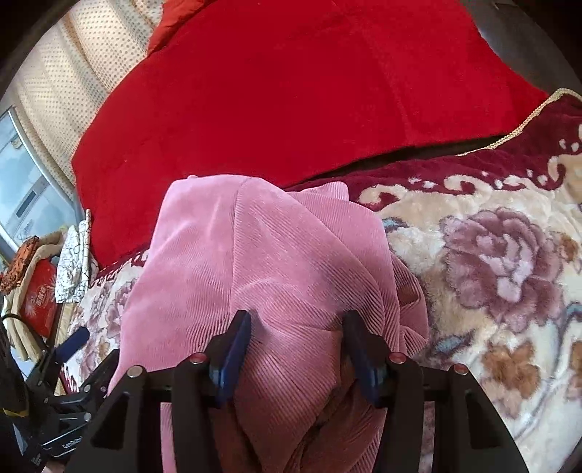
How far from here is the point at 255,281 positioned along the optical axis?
127 millimetres

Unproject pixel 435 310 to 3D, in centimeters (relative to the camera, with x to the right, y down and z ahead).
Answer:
(10.3, 4.1, 13.6)

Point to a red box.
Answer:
(39, 298)

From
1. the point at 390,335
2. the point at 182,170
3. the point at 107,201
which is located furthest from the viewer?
the point at 107,201

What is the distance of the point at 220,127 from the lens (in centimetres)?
35.5

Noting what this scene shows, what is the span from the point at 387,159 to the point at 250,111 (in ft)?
0.80

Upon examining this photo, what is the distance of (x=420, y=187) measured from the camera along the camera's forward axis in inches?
8.79

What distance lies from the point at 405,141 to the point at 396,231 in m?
0.17

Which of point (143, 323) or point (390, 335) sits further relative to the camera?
point (143, 323)

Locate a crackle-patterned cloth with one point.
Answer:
(74, 265)

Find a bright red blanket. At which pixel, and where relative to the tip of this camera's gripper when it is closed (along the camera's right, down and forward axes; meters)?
[291,91], offset (-0.006, -0.302, 0.163)

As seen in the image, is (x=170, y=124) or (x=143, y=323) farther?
(x=170, y=124)

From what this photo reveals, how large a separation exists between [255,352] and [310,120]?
33.0 cm

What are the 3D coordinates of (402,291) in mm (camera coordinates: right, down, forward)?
(71, 24, 133)

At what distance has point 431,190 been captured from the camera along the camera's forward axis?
0.697ft

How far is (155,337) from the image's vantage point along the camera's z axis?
0.12 meters

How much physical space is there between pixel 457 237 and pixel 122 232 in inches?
31.12

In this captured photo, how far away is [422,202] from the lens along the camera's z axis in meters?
0.21

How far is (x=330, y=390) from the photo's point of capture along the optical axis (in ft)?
0.29

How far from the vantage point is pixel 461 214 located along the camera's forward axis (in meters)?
0.17

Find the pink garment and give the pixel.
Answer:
(262,254)
